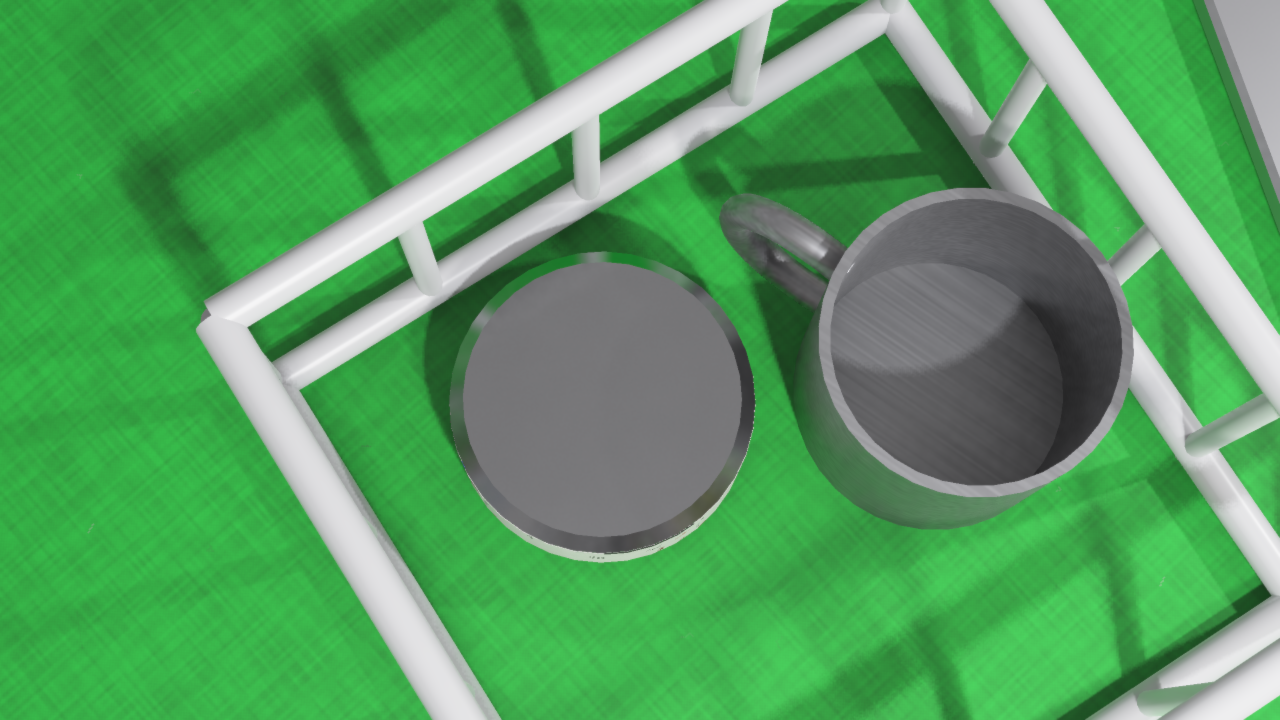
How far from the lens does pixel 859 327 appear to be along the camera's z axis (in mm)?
615

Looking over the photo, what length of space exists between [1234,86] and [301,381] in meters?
0.289

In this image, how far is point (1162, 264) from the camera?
2.048 ft

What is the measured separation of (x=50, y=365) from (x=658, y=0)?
211 millimetres

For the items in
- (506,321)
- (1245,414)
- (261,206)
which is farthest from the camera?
(261,206)

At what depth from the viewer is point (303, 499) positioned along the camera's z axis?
1.662 ft

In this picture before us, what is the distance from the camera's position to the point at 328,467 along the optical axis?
0.509m

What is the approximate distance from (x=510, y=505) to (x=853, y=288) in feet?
0.406

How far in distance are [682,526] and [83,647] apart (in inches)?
6.92

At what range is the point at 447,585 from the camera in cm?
60.3

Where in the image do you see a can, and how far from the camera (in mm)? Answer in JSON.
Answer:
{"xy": [602, 406], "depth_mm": 578}

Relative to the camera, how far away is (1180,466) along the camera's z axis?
61.3cm

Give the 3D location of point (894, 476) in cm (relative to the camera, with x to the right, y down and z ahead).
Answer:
(6.6, 3.0, 54.0)

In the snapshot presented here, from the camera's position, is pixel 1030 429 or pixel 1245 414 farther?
pixel 1030 429

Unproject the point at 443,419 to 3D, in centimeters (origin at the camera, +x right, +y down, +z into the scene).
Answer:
(-5.7, 1.7, 61.2)

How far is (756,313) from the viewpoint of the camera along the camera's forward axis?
61.9 centimetres

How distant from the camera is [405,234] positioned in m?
0.536

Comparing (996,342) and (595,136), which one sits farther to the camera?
(996,342)
